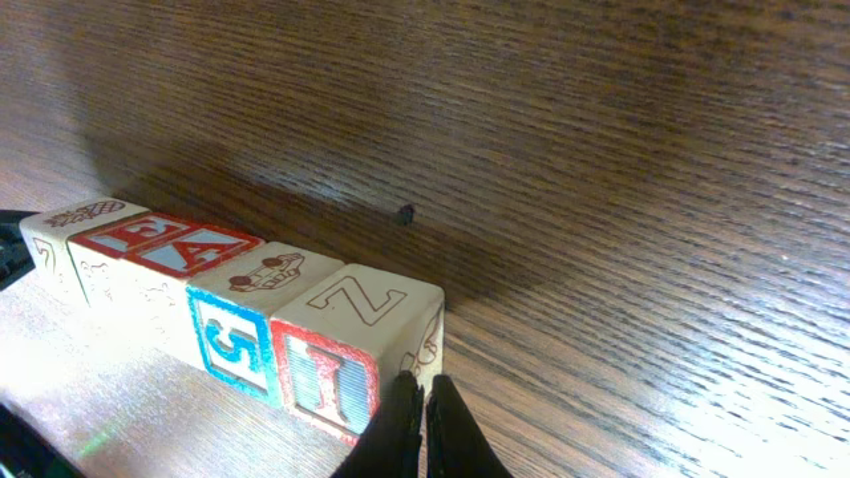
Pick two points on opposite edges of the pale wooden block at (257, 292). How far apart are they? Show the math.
Physical size ≈ 4.0 cm
Opposite edges: (219, 377), (280, 243)
Apparent size = sqrt((280 - 219)^2 + (377 - 243)^2) = 147 px
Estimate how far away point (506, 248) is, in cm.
9.6
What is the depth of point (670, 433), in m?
0.093
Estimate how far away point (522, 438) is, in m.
0.113
